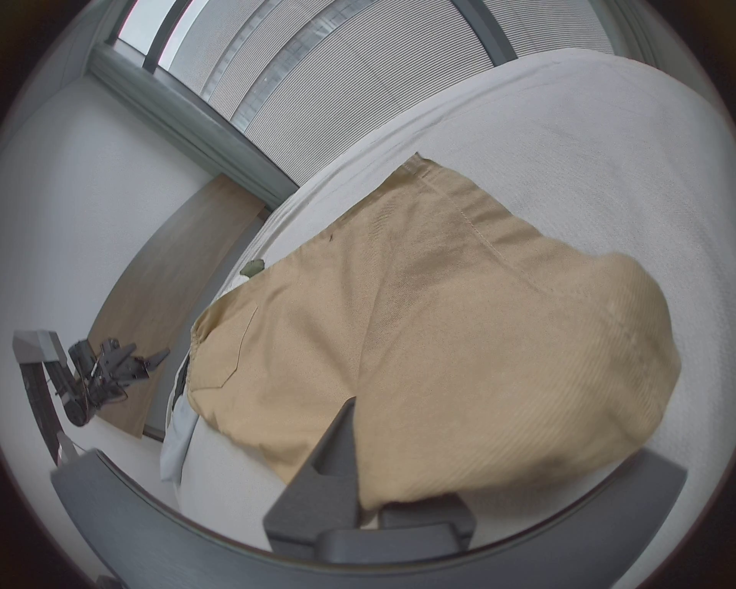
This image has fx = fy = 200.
> How far is pixel (x=477, y=163) from me, looking through this camera?
14.3 centimeters
> What distance separates pixel (x=255, y=200) from the camera?
116.1 centimeters
> What depth does the camera see pixel (x=271, y=162) at?
104.0 centimeters
> Depth estimate for pixel (x=211, y=310), please.
30.5 centimeters
